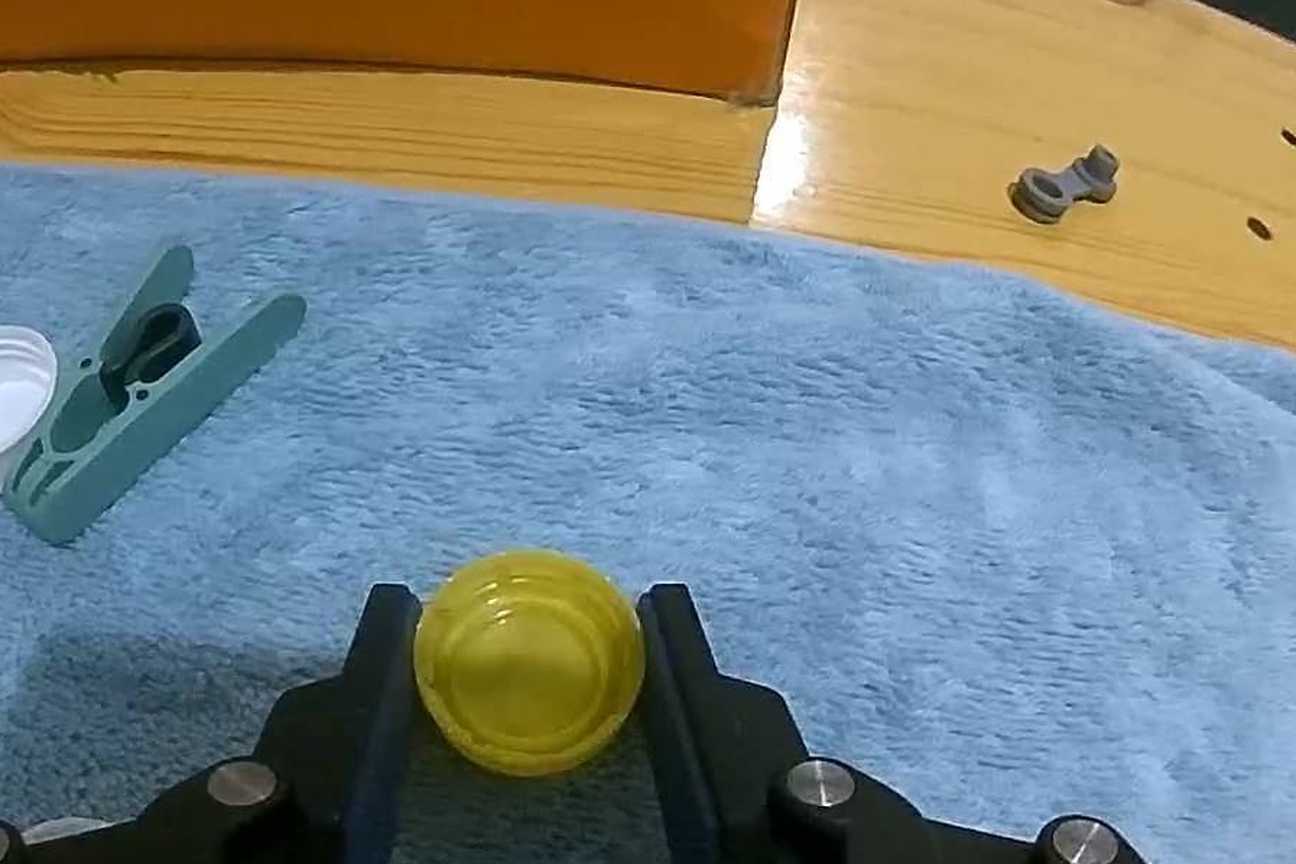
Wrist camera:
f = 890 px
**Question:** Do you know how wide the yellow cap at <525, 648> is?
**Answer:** Around 29 mm across.

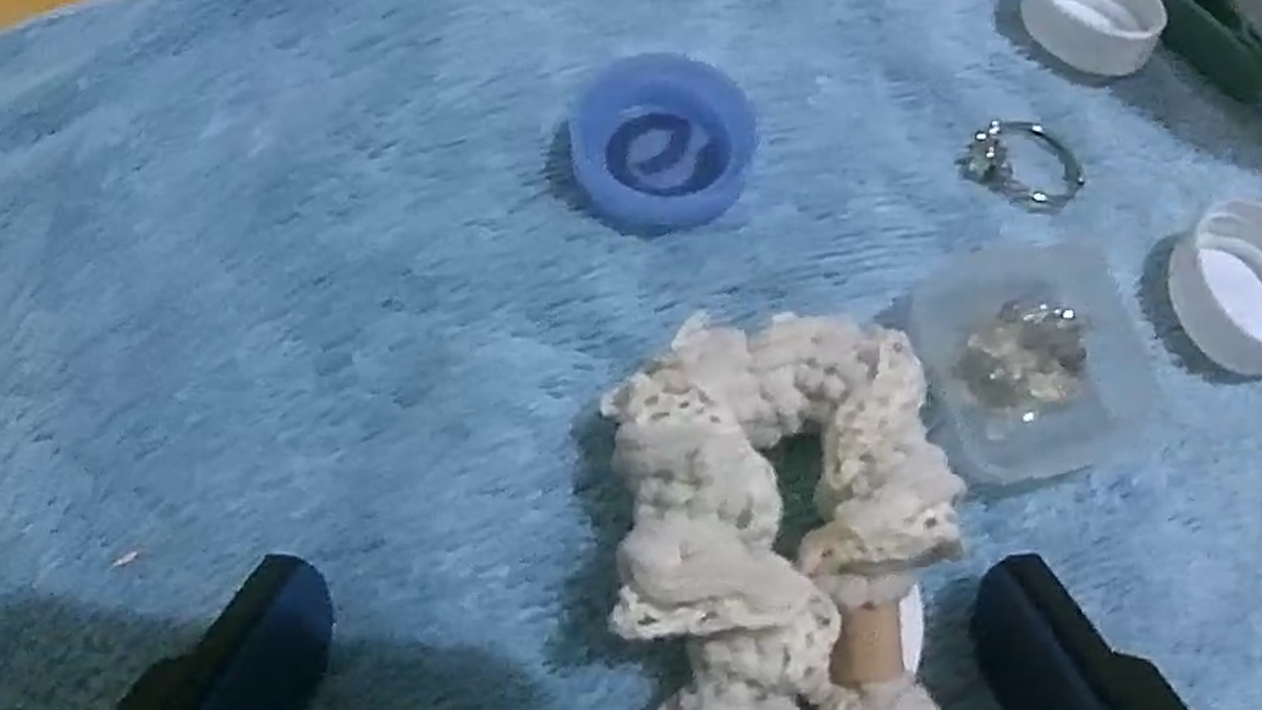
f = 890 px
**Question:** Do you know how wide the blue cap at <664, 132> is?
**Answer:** Around 32 mm across.

